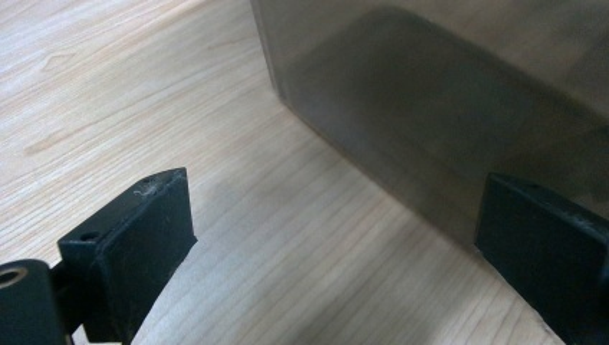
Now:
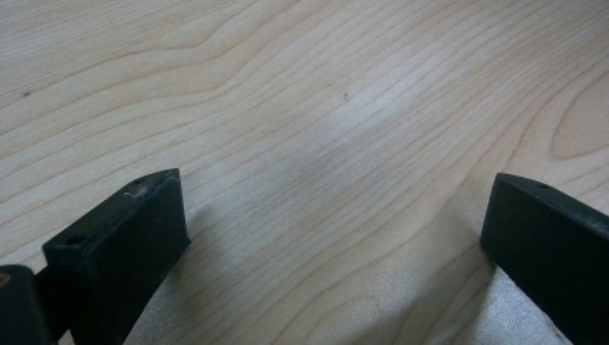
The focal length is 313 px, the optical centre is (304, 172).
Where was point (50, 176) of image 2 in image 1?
out of view
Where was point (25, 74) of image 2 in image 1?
out of view
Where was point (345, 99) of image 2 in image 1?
out of view
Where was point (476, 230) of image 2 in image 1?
moved
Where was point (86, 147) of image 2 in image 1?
out of view
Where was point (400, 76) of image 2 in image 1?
out of view
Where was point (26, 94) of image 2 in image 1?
out of view
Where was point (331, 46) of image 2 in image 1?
out of view
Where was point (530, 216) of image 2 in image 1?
on the gripper
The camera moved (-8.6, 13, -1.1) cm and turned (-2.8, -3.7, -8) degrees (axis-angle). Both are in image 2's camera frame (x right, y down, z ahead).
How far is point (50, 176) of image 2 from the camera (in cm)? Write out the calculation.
In image 1: out of view, so can't triangulate
Estimated depth ≈ 10.5 cm
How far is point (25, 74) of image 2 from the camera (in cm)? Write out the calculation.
In image 1: out of view, so can't triangulate
Estimated depth ≈ 12.4 cm
